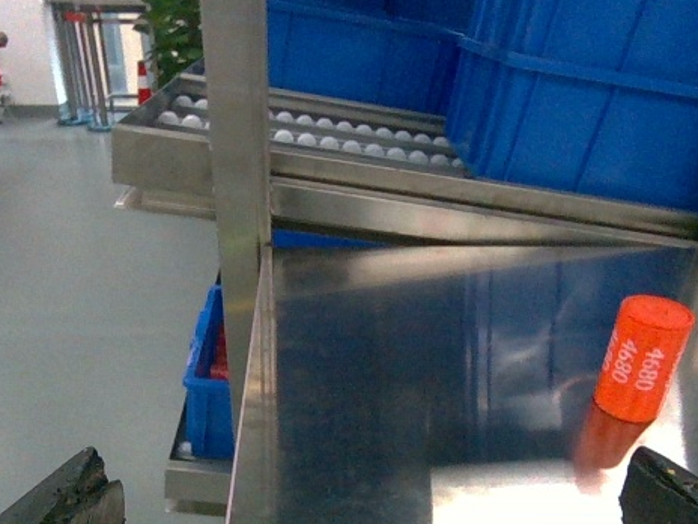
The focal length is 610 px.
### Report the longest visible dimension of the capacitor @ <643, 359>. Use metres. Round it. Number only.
0.09

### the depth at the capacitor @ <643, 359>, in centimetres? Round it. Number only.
42

